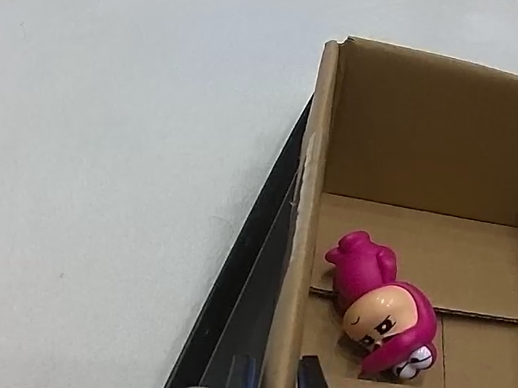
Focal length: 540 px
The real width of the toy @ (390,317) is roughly 3.5 cm.
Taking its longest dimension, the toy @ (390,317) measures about 6.8 cm.
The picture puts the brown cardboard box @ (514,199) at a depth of 26.6 cm.
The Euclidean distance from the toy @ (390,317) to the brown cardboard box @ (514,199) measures 11.1 cm.
